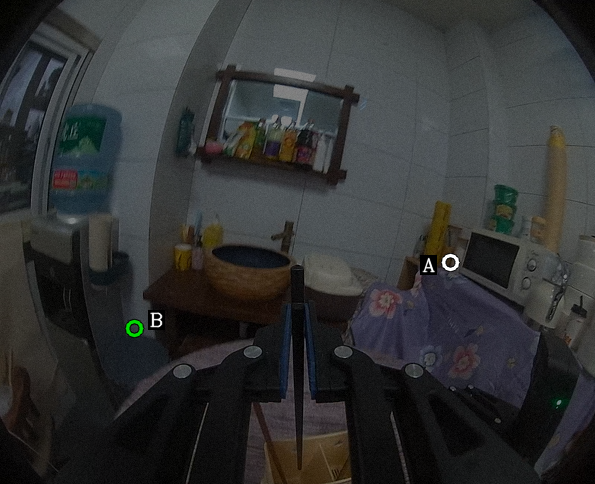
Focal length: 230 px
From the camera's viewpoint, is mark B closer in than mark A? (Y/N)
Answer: Y
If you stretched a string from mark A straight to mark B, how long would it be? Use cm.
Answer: 161.8 centimetres
